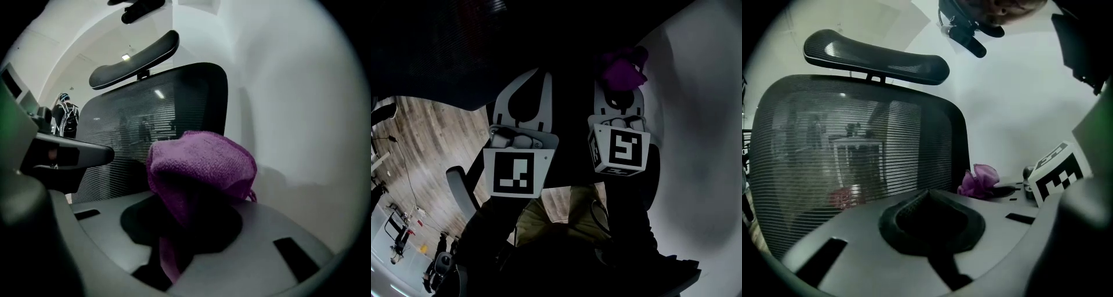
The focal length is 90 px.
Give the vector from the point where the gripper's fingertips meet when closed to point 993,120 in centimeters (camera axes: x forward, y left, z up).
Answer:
(18.3, -25.0, 16.5)

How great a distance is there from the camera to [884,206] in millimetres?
64

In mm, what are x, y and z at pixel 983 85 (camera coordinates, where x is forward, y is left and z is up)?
(303, -247, 278)

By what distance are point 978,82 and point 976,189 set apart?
445 millimetres

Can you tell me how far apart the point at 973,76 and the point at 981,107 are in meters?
0.174

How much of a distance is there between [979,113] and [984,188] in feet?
1.030

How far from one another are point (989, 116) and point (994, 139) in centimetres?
9.5

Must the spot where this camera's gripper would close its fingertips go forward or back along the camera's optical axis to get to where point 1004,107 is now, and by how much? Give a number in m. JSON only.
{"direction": "forward", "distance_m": 0.152}

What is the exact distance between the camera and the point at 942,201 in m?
0.077

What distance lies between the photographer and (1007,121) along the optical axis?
0.260 meters

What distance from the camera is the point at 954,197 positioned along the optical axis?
81mm

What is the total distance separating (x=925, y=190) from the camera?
0.096m

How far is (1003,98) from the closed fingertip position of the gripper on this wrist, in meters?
0.415

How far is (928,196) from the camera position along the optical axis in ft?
0.308

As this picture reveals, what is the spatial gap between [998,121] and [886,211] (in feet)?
1.350

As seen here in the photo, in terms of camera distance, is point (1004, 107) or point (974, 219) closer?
point (974, 219)

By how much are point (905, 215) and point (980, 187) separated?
0.432 feet

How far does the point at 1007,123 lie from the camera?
26.1 cm

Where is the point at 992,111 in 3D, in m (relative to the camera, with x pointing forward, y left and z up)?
(0.293, -0.260, 0.149)

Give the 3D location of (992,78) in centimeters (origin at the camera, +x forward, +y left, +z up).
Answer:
(27.2, -28.1, 31.1)

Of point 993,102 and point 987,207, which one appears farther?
point 993,102

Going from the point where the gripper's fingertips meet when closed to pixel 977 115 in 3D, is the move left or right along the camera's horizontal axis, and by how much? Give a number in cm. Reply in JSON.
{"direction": "right", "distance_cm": 20.0}

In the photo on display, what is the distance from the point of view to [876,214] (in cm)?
5.2

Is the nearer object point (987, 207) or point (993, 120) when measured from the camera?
point (987, 207)

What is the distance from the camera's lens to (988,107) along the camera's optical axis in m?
0.303
